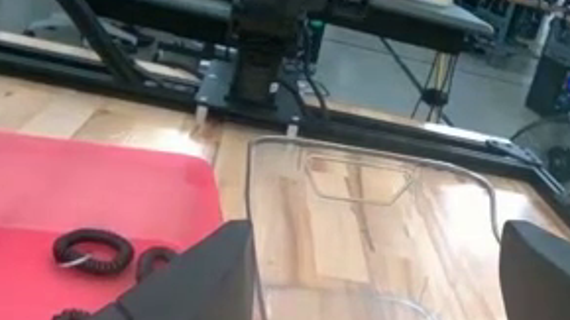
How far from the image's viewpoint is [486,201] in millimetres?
702

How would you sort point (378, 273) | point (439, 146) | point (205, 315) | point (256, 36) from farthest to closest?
point (439, 146), point (256, 36), point (378, 273), point (205, 315)

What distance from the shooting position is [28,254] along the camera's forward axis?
423 mm

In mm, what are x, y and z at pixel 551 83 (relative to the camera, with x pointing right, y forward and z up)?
(1889, 4388, 544)

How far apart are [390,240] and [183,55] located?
2.113ft

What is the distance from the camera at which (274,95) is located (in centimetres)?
78.3

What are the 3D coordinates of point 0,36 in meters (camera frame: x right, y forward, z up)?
(-0.364, 0.834, 0.160)

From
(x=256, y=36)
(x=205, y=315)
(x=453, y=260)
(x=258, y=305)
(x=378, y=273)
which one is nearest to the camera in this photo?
(x=205, y=315)

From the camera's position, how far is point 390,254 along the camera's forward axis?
0.54 m

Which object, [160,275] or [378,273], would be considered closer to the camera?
[160,275]

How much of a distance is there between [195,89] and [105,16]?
379 mm

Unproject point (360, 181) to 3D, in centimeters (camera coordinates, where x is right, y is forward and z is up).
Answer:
(8.1, 67.8, -2.3)

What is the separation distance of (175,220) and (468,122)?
3.48 metres

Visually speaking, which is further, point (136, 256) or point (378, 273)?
point (378, 273)

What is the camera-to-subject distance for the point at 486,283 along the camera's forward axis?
52.3 cm

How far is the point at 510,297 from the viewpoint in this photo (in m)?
0.10

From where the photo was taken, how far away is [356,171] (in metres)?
0.70

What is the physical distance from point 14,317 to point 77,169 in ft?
0.37

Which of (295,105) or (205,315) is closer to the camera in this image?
(205,315)

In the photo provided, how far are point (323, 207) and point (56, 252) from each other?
0.25 m

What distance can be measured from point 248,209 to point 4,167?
0.20 metres

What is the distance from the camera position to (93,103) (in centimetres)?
71.5

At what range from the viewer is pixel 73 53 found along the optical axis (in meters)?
0.81
